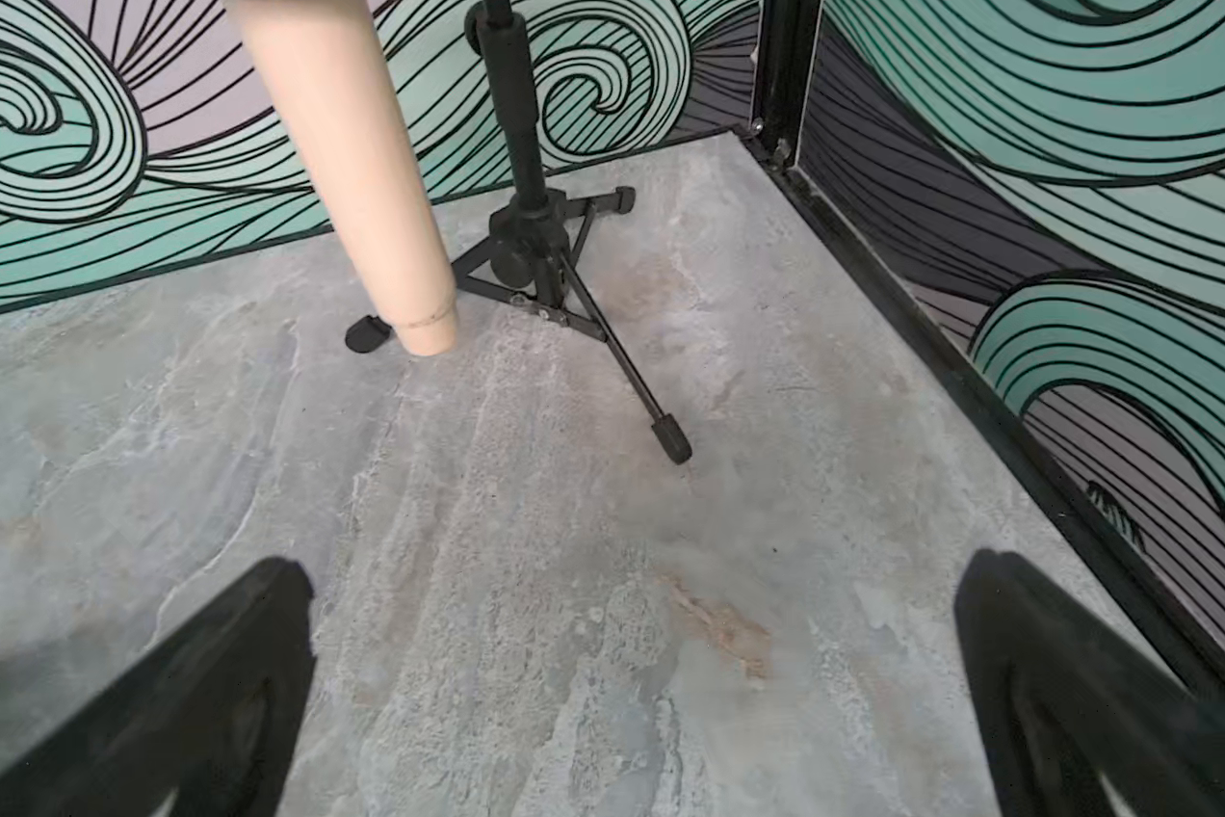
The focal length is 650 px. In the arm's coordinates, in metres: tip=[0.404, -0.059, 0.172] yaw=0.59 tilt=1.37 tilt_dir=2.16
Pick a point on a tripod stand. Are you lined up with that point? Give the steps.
Tripod stand: pixel (512, 114)
Going straight down, the gripper lands: below the picture
Gap right in the picture ≈ -0.050 m
Gap up in the picture ≈ 0.234 m
Picture right, in the arm's axes = (cos(yaw), sin(yaw)) = (cos(0.59), sin(0.59)) = (0.831, 0.556)
Picture up, in the arm's axes = (-sin(yaw), cos(yaw)) = (-0.556, 0.831)
Move = gap right × picture right + gap up × picture up = -0.050 × (0.831, 0.556) + 0.234 × (-0.556, 0.831) = (-0.172, 0.167) m
Goal = tip + move = (0.404, -0.059) + (-0.172, 0.167) = (0.232, 0.108) m
Distance to move = √((-0.172)² + 0.167²) = 0.240 m
Lined up (within 0.02 m)? 0.240 ≥ 0.02, so no
